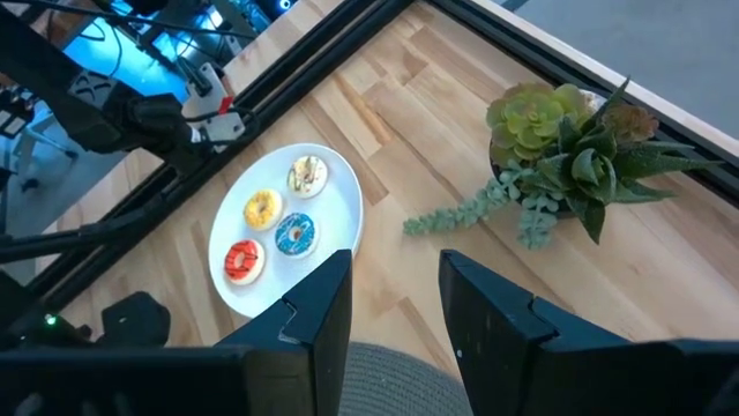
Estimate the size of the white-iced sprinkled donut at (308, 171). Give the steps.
Actual size ≈ 4.8 cm
Opposite edges: (307, 156), (307, 198)
Size in pixels = 198 - 156 = 42 px
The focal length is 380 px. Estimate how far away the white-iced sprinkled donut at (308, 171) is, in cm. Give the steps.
Distance from the camera = focal length × actual size / size in pixels = 380 × 4.8 / 42 = 43.4 cm
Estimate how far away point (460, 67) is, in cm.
40.3
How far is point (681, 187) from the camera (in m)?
0.275
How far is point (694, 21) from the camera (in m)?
1.158
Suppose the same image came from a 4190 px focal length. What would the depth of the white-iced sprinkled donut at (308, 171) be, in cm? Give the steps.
Distance from the camera = focal length × actual size / size in pixels = 4190 × 4.8 / 42 = 478.9 cm
